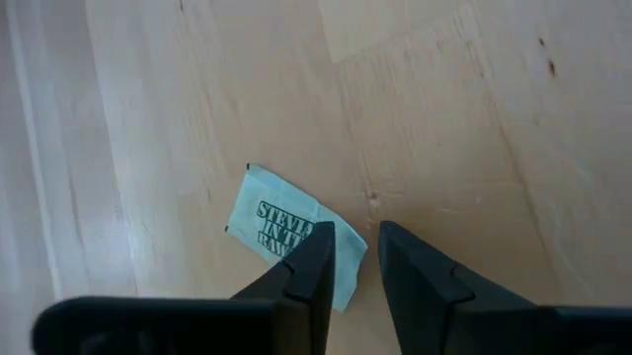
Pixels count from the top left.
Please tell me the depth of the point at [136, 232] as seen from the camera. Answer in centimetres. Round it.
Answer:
16 centimetres
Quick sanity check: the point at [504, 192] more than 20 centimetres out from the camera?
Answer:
no
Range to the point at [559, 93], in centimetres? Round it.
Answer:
8 centimetres
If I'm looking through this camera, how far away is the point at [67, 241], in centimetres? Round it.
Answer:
19 centimetres
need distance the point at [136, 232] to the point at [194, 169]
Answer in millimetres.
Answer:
54 millimetres
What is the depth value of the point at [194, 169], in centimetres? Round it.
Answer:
14 centimetres
